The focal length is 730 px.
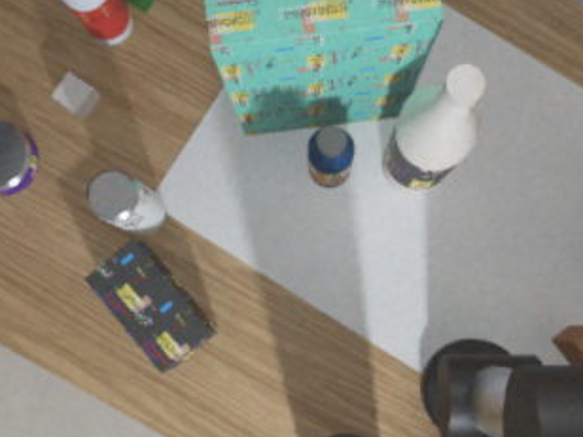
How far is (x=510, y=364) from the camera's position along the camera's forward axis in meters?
0.708

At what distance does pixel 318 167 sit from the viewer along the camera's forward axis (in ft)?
2.516

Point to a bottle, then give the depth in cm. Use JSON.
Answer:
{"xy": [434, 131], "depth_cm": 63.7}

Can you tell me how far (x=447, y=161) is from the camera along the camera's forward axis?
670 millimetres

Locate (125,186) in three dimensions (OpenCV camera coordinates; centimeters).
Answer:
(-16.4, -3.1, 73.1)

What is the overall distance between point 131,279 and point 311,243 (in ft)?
0.688

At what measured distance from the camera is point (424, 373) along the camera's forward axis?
2.648 ft

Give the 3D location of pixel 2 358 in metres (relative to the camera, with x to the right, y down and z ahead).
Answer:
(-0.689, 0.336, 1.748)

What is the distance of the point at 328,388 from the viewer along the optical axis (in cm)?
83.0

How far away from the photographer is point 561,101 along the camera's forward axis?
2.836 ft

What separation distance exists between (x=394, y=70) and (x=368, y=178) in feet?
0.620

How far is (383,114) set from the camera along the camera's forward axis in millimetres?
846

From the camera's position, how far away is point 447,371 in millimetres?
706
